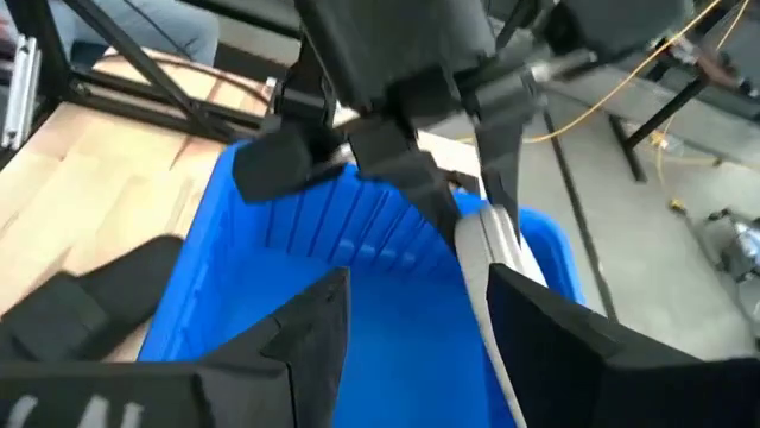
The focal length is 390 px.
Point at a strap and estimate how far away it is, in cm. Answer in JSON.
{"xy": [80, 314], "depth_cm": 39.9}
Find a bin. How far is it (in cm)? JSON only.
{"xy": [263, 247], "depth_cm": 56.7}
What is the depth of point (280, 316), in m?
0.07
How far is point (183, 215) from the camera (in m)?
0.55
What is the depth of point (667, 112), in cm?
279.5
